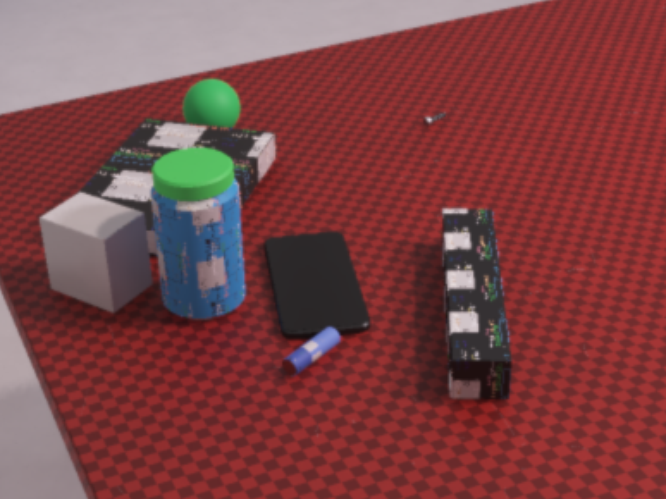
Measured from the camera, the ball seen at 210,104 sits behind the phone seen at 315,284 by 20.8 cm.
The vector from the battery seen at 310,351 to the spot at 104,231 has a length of 18.7 cm.
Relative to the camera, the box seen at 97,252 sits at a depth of 92.8 cm.
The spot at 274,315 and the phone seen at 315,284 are 4.5 cm apart.
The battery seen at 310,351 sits 88.6 cm from the camera.
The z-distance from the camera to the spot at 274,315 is 94.7 cm.
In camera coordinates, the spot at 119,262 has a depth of 94.1 cm.
